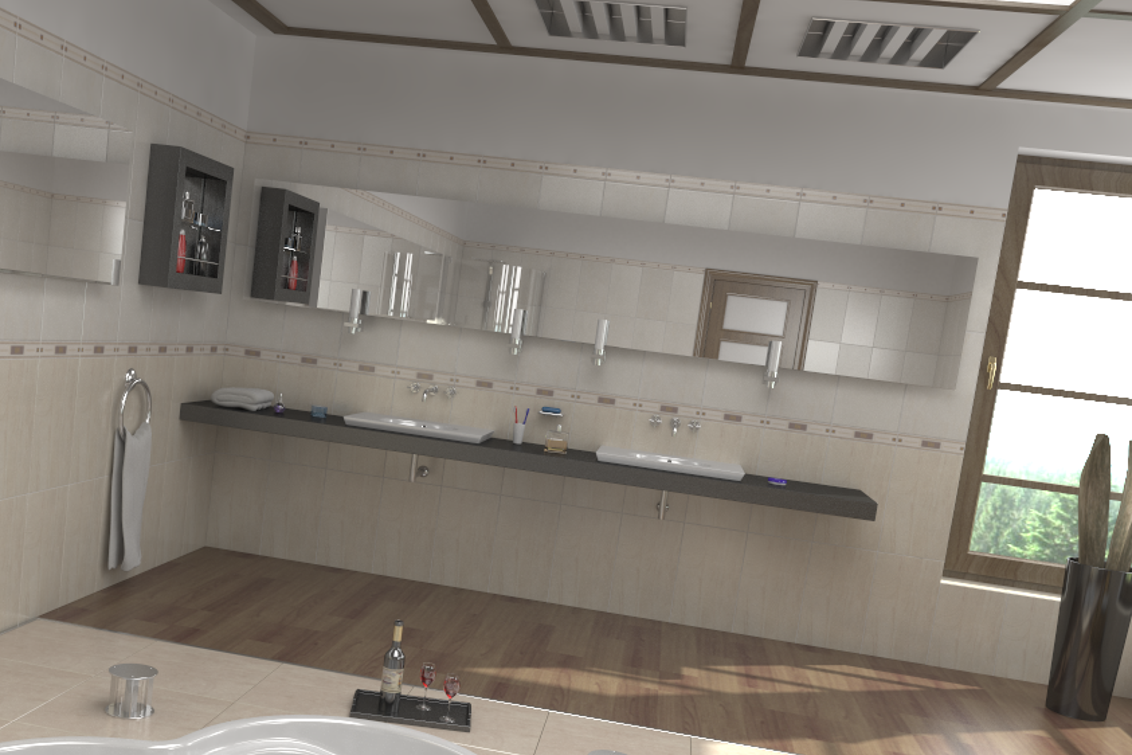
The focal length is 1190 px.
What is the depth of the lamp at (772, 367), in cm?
549.2
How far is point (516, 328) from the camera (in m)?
5.66
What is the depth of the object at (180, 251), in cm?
520.8
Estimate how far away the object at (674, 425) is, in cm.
564.6
